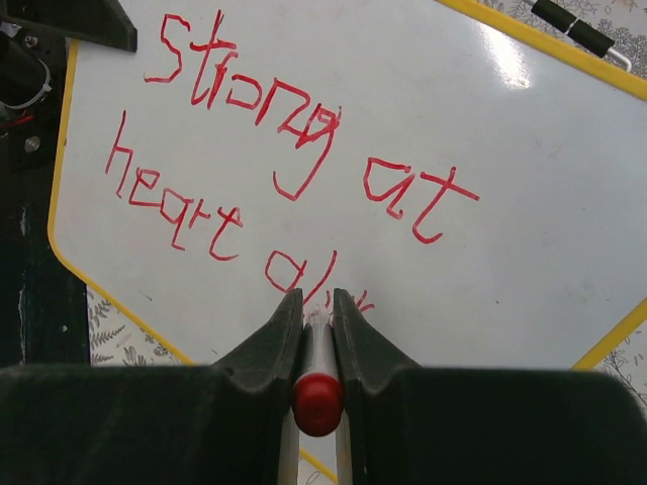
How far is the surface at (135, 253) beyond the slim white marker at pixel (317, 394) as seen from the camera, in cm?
19.9 centimetres

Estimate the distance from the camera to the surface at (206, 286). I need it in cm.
25.9 centimetres

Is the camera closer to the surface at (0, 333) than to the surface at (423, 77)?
no

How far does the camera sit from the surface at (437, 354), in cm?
20.5 centimetres

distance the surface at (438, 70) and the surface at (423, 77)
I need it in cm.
0.7 centimetres

